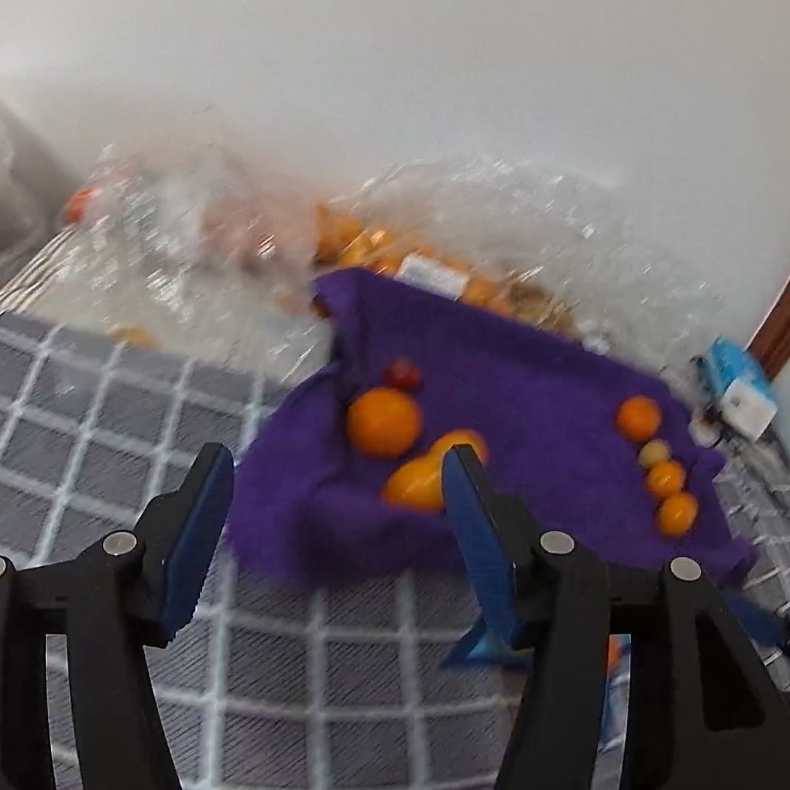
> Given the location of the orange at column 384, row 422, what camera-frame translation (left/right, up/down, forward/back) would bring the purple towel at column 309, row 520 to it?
right 1.4 inches / up 1.1 inches / forward 2.6 inches
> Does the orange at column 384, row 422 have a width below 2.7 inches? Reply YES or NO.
YES
